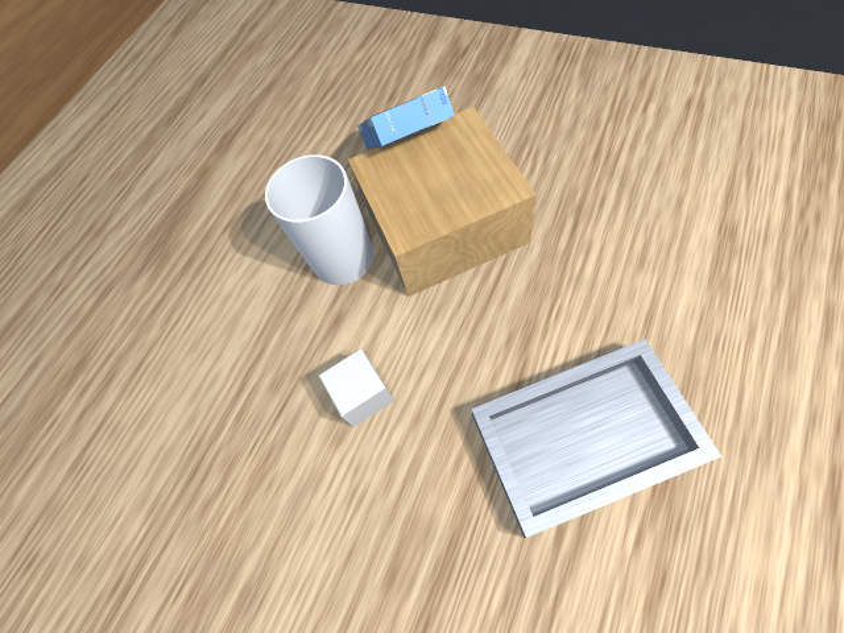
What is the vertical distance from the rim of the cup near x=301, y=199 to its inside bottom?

81mm

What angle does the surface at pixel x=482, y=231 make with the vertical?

0 deg

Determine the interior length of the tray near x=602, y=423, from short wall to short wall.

108mm

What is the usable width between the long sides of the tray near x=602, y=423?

64mm

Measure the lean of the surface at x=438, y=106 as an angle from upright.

42 deg

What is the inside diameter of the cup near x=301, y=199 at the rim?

54mm

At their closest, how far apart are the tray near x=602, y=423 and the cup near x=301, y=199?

146mm

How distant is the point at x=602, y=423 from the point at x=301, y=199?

270mm

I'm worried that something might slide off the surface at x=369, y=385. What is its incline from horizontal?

1 deg

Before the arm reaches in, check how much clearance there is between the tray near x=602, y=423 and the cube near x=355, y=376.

57mm

